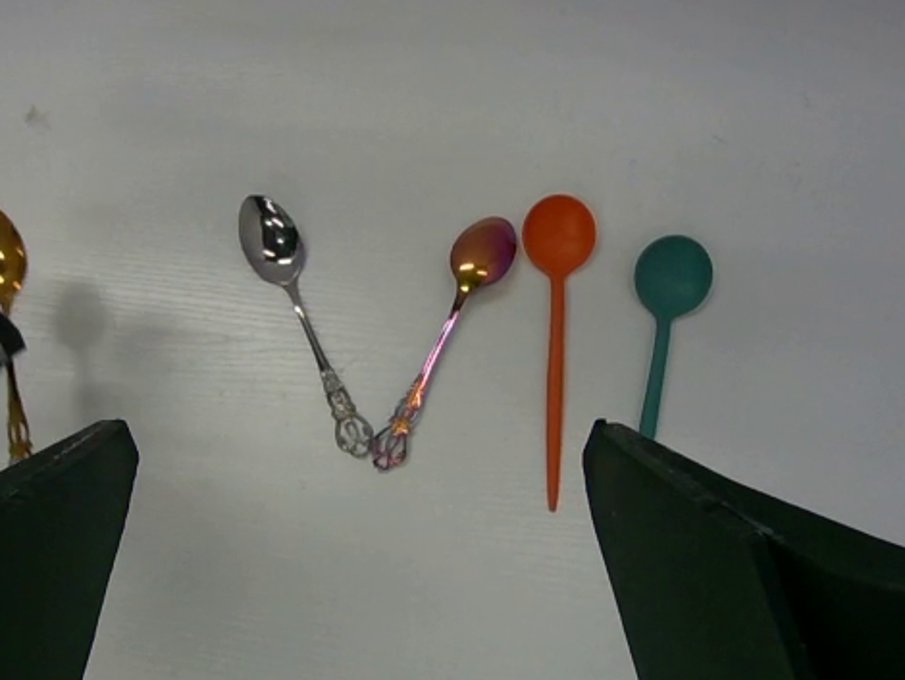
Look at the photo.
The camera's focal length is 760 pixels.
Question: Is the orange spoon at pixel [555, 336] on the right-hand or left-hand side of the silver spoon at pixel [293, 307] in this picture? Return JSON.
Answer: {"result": "right"}

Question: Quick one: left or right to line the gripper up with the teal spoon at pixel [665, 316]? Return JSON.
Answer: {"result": "right"}

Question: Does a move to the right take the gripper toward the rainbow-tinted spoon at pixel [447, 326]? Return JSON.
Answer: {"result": true}

